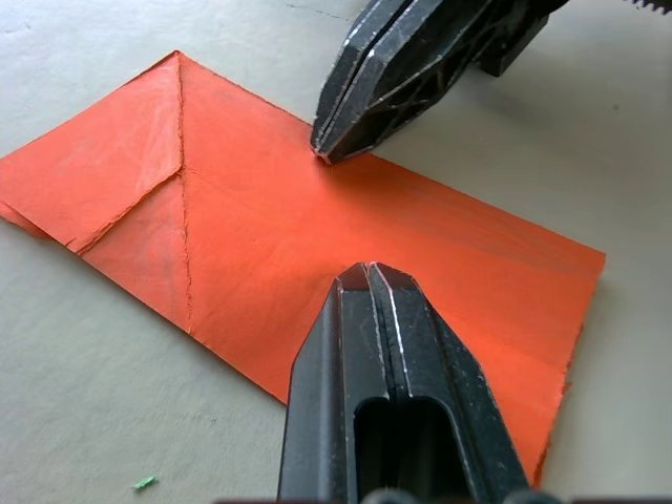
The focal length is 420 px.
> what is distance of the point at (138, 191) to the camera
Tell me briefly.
Roughly 0.104 meters from the viewpoint.
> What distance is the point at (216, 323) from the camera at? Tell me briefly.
Roughly 0.091 meters from the viewpoint.
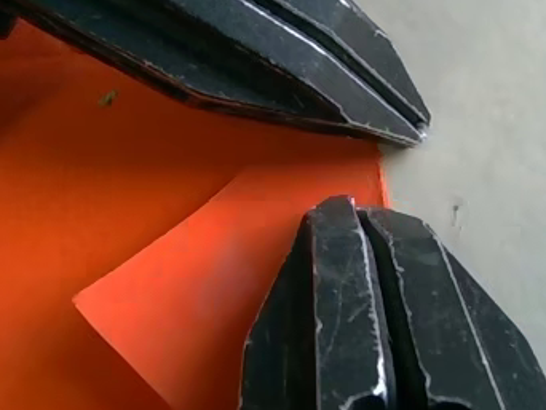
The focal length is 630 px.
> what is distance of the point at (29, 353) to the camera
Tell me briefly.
Roughly 0.104 meters from the viewpoint.
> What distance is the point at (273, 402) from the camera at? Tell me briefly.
Roughly 0.063 meters from the viewpoint.
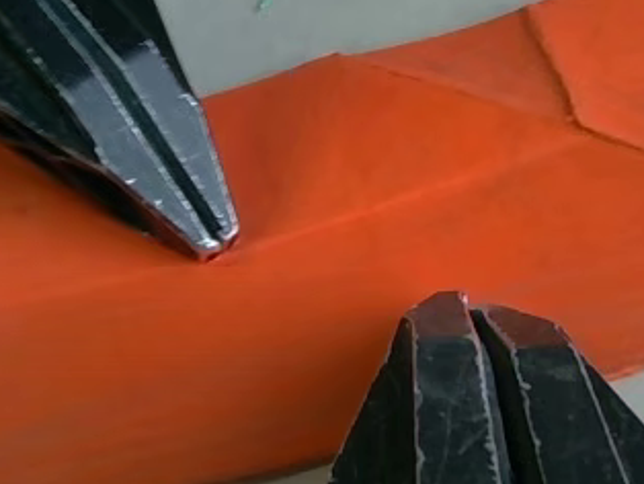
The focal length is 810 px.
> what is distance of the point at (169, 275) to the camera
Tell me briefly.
Roughly 0.122 meters from the viewpoint.
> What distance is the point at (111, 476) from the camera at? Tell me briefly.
Roughly 0.103 meters from the viewpoint.
